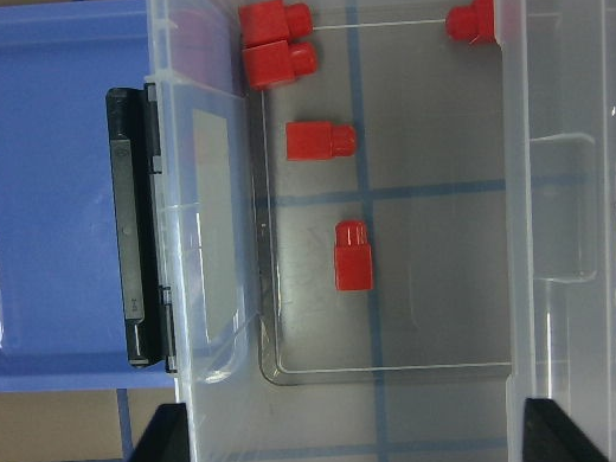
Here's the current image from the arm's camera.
Operator: Please report the distance between the lens and the point at column 88, row 156. Answer in centimetres. Format: JSON
Robot: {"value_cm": 49.0}
Operator: The point at column 153, row 90 is how far from the point at column 88, row 156 in centimetres? Format: JSON
Robot: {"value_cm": 19.8}
Operator: Which one is less deep in the scene, the point at column 153, row 90 or the point at column 474, row 30? Format: JSON
Robot: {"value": "point at column 153, row 90"}
Operator: Is the distance from the camera to the point at column 215, row 331 smaller than the distance from the camera to the point at column 72, row 185? Format: JSON
Robot: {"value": true}
Operator: From this vantage point, how far off is the point at column 301, row 154 in centimetres? Format: JSON
Robot: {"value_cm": 44.7}
Operator: Camera-to-point at column 61, row 281 range in centimetres? Format: JSON
Robot: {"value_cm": 50.4}
Operator: Estimate the distance that separates the point at column 301, row 154 and the point at column 215, row 331. Answer in centimetres. Format: JSON
Robot: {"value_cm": 15.9}
